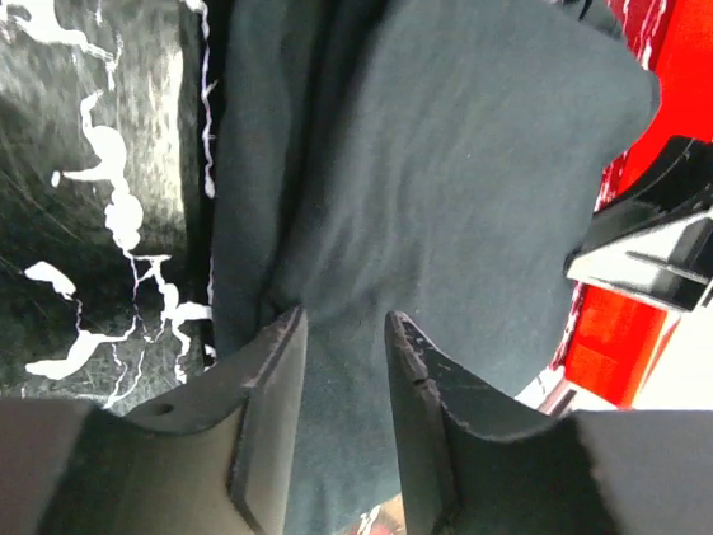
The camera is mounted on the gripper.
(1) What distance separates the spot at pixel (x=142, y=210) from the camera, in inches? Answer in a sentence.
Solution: Along the camera's viewing axis, the spot at pixel (x=142, y=210) is 4.5 in out.
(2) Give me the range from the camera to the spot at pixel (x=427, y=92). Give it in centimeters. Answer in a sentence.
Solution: Looking through the camera, the spot at pixel (x=427, y=92) is about 15.0 cm away.
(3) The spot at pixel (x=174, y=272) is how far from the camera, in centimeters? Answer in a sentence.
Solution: From the lens, the spot at pixel (x=174, y=272) is about 12.7 cm away.
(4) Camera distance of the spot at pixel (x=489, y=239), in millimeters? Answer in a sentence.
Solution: The spot at pixel (x=489, y=239) has a depth from the camera of 214 mm.
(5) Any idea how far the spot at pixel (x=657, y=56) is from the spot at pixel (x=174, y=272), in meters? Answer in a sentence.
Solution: The spot at pixel (x=657, y=56) and the spot at pixel (x=174, y=272) sit about 0.449 m from each other.
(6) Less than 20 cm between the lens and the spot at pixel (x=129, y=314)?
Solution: Yes.
